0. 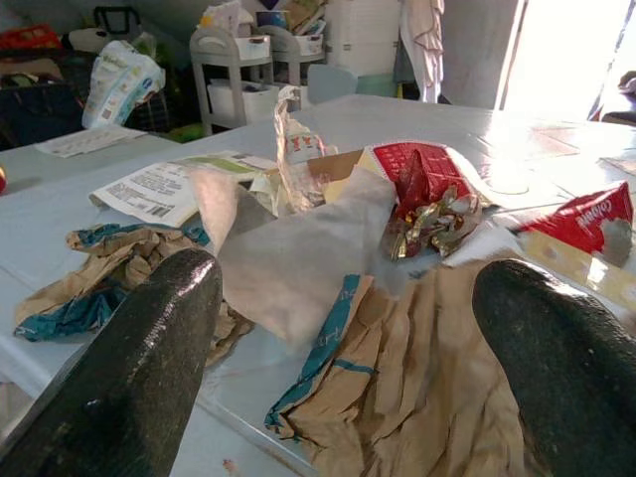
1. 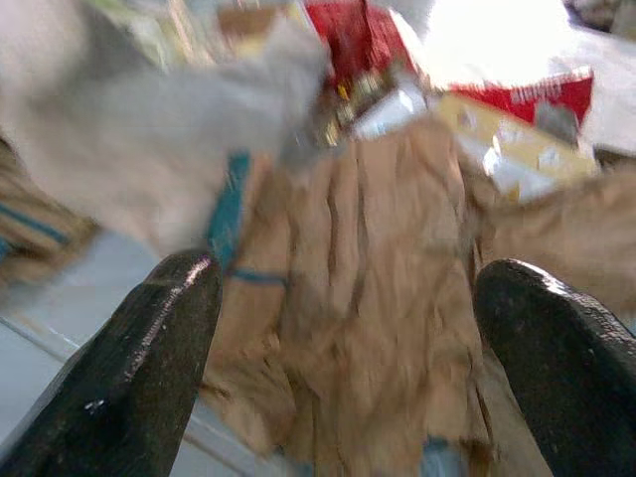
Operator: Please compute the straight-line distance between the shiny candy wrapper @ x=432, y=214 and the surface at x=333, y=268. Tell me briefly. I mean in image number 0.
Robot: approx 9 cm
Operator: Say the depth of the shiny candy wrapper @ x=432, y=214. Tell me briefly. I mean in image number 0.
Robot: Around 27 cm.
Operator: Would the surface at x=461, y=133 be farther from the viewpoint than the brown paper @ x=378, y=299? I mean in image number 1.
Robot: yes
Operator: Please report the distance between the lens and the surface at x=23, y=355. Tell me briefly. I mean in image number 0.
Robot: Estimated at 20 cm.
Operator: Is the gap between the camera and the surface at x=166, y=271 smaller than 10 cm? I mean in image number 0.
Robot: yes
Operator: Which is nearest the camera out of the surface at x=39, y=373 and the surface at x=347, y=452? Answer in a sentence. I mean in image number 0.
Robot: The surface at x=347, y=452 is closer to the camera.
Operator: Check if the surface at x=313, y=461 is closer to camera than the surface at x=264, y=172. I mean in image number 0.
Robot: yes
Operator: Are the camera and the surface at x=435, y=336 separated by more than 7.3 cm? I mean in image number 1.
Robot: yes
